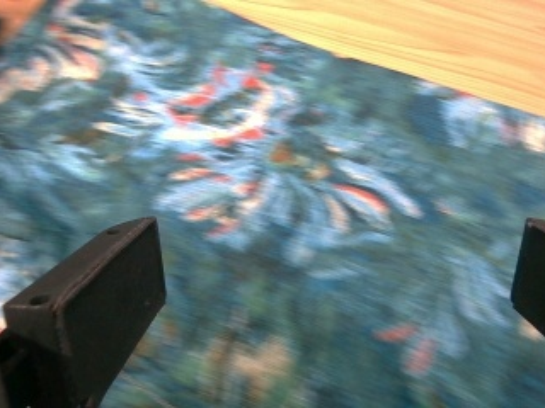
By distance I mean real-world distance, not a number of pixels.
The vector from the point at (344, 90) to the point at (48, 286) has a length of 181 mm.
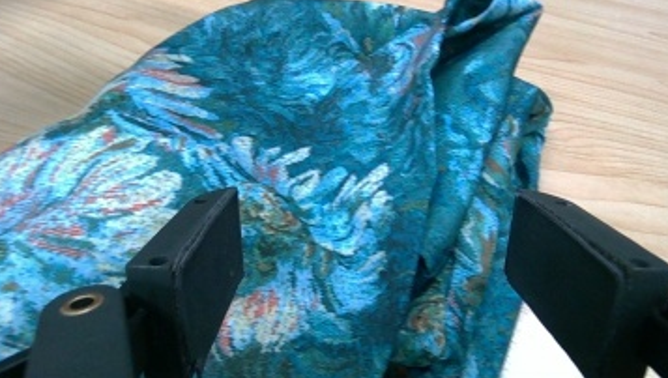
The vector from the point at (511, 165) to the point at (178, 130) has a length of 135 mm.
